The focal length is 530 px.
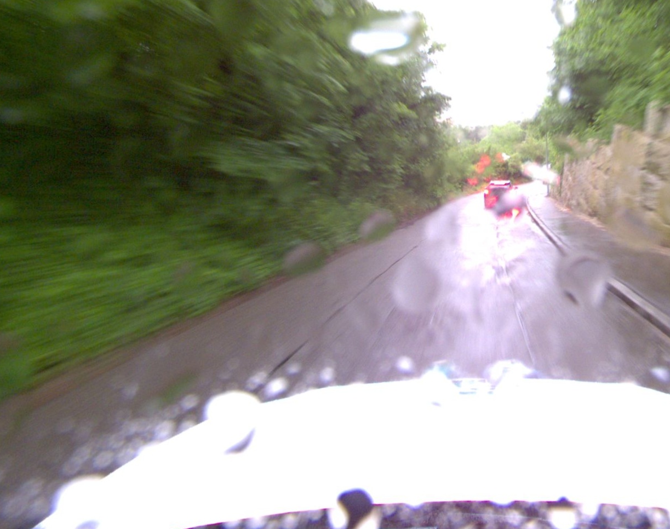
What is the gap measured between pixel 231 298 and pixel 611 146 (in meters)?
10.9

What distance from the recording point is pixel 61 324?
200 inches

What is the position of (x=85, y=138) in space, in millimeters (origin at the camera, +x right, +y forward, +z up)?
(-3011, 7517, 1614)

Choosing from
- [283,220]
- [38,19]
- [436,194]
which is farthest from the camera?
[436,194]

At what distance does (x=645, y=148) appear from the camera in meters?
9.57

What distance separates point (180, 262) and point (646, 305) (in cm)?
533

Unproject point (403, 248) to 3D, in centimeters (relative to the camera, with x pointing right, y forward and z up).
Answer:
(159, 1203, 34)

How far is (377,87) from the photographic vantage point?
1502 centimetres

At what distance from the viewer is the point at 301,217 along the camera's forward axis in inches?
392

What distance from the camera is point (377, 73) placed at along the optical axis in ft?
50.6

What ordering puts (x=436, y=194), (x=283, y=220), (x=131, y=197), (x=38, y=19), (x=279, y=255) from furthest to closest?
(x=436, y=194)
(x=283, y=220)
(x=279, y=255)
(x=131, y=197)
(x=38, y=19)

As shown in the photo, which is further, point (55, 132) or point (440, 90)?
point (440, 90)

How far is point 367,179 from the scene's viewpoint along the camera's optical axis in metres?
17.3

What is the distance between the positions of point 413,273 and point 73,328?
16.5ft

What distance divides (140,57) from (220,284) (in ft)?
13.9

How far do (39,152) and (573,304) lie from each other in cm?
642

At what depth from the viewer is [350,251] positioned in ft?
39.4

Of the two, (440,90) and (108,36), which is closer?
(108,36)

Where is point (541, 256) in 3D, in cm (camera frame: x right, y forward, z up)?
(413, 1011, 9)

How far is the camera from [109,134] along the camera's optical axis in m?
8.08

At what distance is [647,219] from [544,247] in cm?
238

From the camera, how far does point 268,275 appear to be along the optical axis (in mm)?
8568
